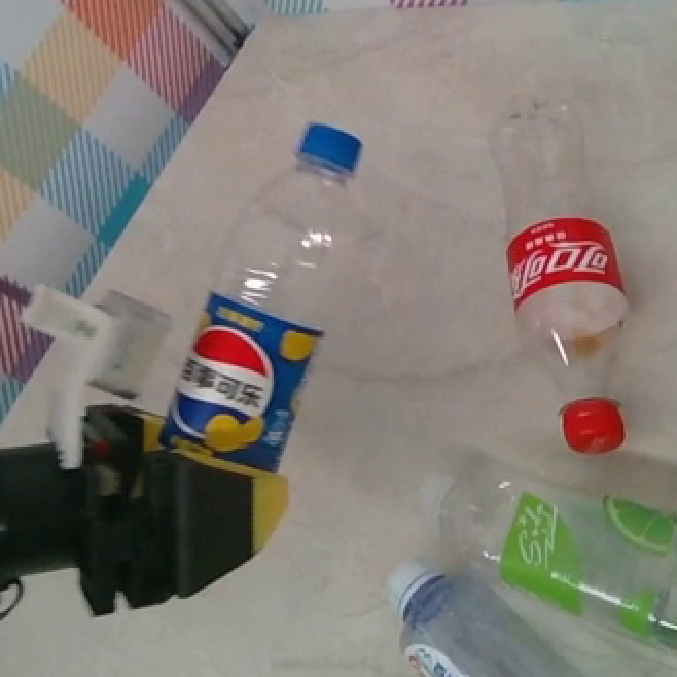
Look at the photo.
Which direction, left or right, would the white cap at x=410, y=575 travel in this view if relocated farther from the gripper on the same side?
right

Gripper shoves the white cap at x=410, y=575 sideways, camera view: which way does it go, left or right?
right

